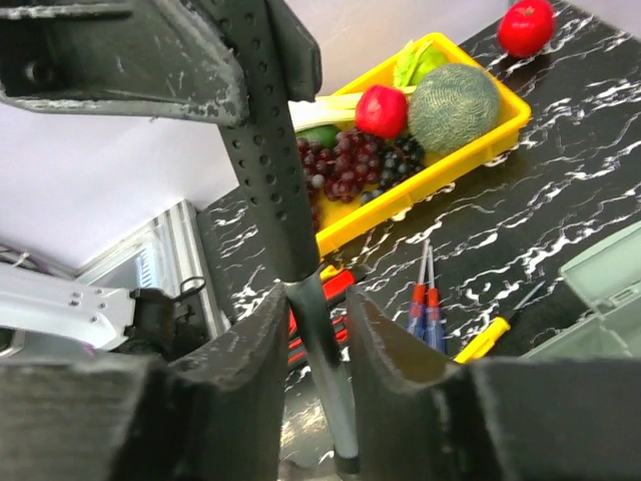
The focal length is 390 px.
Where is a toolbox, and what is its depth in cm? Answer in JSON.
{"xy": [604, 275], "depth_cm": 34.6}
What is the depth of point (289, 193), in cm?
10.6
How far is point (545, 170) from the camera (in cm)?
51.4
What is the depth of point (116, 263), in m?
0.769
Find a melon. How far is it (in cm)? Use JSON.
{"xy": [455, 104], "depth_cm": 48.0}
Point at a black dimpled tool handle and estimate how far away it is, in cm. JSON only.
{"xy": [261, 145], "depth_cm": 9.7}
